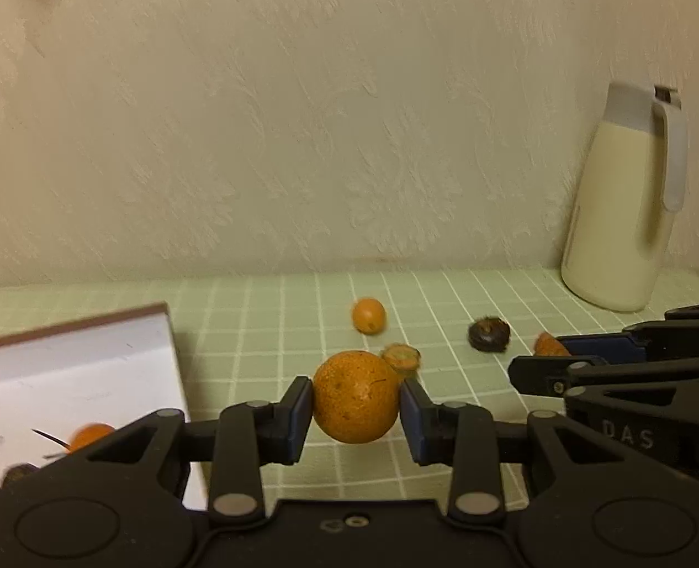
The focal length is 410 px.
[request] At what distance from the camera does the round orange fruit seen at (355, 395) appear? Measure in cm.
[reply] 14.1 cm
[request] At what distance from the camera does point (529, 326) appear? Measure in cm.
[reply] 39.6 cm
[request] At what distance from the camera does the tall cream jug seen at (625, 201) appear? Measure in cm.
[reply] 36.9 cm
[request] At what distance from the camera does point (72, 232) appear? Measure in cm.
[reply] 43.3 cm
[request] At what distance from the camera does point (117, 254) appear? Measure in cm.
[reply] 45.7 cm
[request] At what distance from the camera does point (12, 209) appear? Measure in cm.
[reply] 40.1 cm
